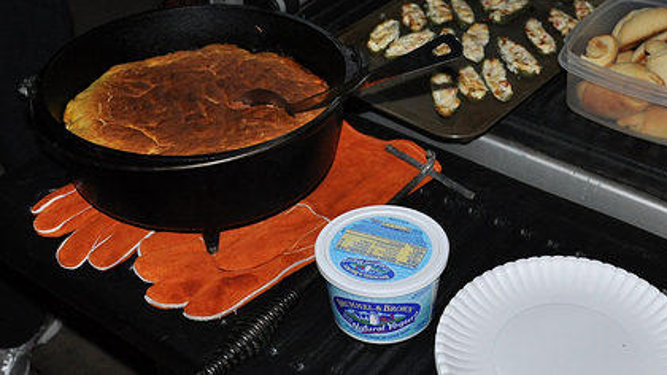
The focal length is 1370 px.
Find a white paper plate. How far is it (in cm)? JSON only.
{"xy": [562, 323], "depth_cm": 122.8}
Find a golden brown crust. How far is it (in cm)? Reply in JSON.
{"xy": [191, 102], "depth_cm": 134.3}
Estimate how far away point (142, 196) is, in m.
1.218
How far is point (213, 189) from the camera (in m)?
1.218
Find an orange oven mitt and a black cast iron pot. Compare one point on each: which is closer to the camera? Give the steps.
Orange oven mitt: pixel (239, 247), depth ≈ 132.5 cm
Black cast iron pot: pixel (205, 173), depth ≈ 120.2 cm
Compare the depths: 120.2 < 132.5
Closer to the camera: black cast iron pot
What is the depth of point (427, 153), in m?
1.436
